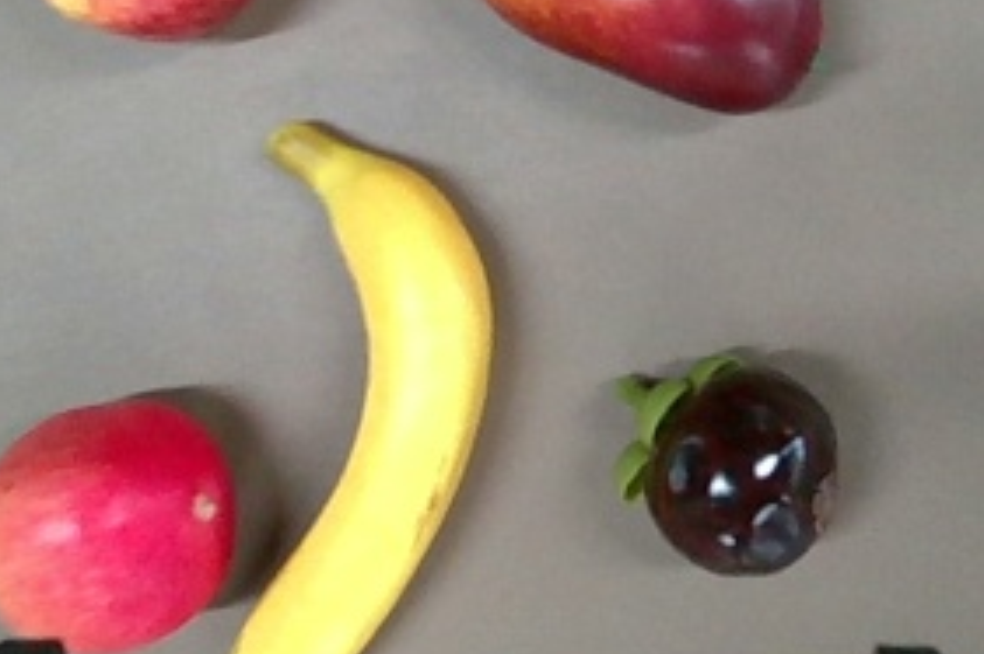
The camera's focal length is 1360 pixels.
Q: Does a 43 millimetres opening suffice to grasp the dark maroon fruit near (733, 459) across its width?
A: no
